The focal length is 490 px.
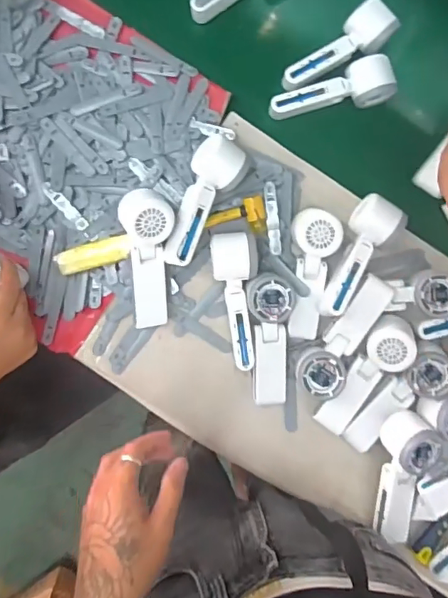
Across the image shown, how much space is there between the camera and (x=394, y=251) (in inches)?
26.61

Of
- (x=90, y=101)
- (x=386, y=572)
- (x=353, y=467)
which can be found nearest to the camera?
(x=386, y=572)

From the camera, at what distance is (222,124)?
0.62 meters

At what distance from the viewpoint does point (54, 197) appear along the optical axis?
0.61 metres

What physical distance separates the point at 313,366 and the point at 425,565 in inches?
11.59

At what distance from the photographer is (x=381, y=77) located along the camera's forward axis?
0.60 meters

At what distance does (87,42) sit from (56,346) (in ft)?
1.29

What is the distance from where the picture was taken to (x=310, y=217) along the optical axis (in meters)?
0.60

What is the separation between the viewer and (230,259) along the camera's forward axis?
0.61 metres

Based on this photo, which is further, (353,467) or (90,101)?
(353,467)

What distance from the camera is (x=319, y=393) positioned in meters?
0.62

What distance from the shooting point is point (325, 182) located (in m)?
0.64

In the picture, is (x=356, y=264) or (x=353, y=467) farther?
(x=353, y=467)

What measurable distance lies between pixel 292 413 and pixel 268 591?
0.21 metres

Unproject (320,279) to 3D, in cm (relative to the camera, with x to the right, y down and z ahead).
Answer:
(12.2, -2.7, 62.6)

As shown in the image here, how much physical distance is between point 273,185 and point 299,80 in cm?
14.3

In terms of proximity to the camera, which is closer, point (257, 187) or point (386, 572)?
point (386, 572)

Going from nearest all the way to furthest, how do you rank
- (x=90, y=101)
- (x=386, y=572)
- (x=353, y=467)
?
(x=386, y=572)
(x=90, y=101)
(x=353, y=467)

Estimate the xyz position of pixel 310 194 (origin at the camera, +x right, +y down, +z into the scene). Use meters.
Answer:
(0.115, -0.141, 0.648)

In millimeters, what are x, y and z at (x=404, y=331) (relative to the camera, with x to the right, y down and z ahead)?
(221, 37, 614)

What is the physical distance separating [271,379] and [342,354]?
0.312 ft

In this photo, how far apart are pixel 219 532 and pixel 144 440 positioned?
19.4 centimetres

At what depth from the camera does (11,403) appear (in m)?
0.77
